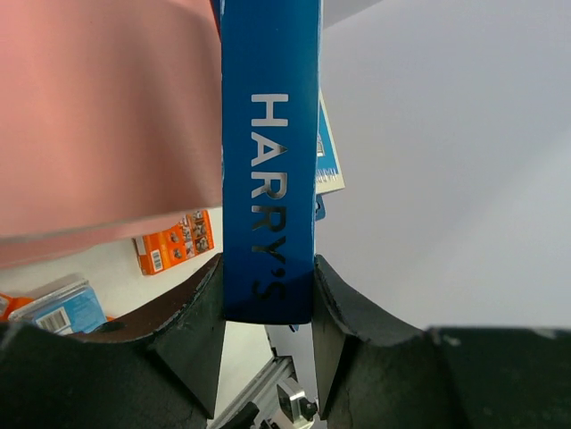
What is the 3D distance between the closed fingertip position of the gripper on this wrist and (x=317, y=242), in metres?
0.696

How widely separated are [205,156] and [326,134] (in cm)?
15.3

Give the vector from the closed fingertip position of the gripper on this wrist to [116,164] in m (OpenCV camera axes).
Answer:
(-0.077, -0.043, 0.021)

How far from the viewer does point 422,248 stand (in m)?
0.736

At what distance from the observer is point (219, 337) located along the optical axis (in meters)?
0.123

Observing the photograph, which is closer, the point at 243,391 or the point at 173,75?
the point at 173,75

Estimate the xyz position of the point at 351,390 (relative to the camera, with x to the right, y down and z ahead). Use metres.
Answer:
(0.013, 0.031, 0.064)

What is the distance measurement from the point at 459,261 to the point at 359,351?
0.744 meters

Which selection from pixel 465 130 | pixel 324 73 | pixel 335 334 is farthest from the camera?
pixel 324 73

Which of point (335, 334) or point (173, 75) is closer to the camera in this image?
point (335, 334)

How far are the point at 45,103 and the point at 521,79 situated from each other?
2.393ft

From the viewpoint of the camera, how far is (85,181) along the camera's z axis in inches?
6.10

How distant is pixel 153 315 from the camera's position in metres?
0.082

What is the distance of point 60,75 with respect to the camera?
0.155 m

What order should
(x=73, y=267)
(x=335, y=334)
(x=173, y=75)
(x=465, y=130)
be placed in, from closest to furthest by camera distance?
1. (x=335, y=334)
2. (x=173, y=75)
3. (x=73, y=267)
4. (x=465, y=130)

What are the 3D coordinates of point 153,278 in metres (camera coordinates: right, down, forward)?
(-0.230, 0.105, 0.616)

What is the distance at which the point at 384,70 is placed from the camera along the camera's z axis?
2.314ft

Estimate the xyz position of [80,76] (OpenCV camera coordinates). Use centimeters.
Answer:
(-9.6, -6.7, 16.4)

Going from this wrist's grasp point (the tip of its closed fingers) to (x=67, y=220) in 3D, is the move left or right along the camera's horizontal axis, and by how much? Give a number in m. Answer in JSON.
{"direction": "left", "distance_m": 0.085}

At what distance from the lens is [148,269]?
59.2 cm

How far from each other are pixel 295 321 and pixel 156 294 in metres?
0.547

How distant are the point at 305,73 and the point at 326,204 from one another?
0.700 m

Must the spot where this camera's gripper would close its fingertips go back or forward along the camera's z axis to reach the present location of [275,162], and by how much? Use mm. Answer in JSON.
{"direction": "back", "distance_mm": 27}

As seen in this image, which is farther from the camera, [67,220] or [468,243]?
[468,243]

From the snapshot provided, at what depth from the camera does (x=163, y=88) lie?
21.1 cm

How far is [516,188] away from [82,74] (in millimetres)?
715

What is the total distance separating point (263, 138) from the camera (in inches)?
4.78
